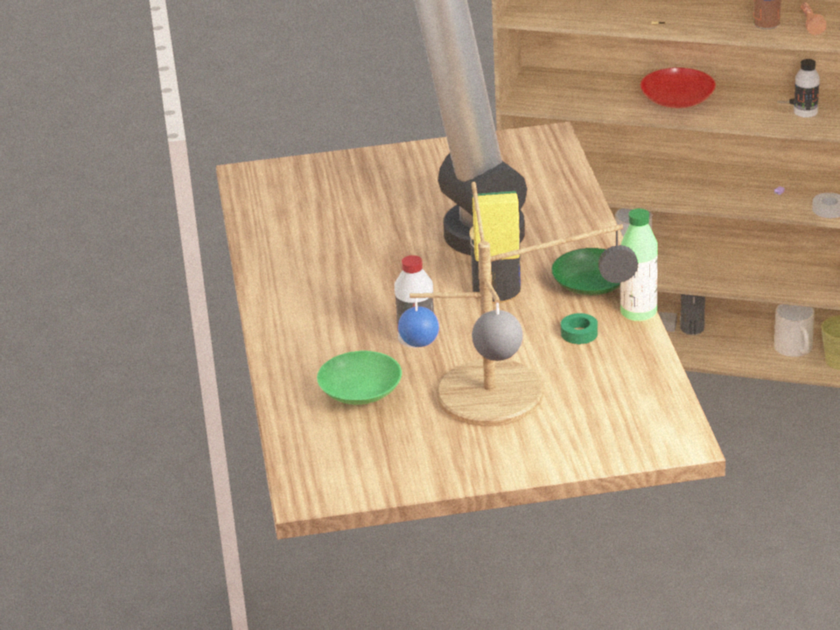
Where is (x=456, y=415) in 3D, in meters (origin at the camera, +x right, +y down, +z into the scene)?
(0.051, 0.140, 3.055)

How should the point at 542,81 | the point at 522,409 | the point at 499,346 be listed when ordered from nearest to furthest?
the point at 499,346
the point at 522,409
the point at 542,81

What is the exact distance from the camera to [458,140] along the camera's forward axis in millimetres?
3322

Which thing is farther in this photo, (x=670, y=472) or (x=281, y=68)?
(x=281, y=68)

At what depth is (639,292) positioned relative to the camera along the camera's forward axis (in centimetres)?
321.7

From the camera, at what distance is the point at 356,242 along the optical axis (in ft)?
11.384

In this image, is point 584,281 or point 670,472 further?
point 584,281

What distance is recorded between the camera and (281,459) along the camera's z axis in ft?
9.868

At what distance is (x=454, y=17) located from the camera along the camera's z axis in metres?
3.186

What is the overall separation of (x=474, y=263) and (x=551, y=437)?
1.225 ft

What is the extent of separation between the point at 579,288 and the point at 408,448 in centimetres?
45.8

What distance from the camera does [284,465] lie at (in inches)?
118.01

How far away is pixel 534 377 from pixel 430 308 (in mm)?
194

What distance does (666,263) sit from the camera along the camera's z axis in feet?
15.436

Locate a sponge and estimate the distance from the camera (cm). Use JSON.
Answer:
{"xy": [497, 222], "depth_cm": 306.3}

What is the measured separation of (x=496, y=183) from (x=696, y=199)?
1.270 metres

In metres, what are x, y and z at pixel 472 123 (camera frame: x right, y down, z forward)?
(0.080, -0.288, 3.299)

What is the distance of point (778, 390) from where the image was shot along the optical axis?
182.96 inches
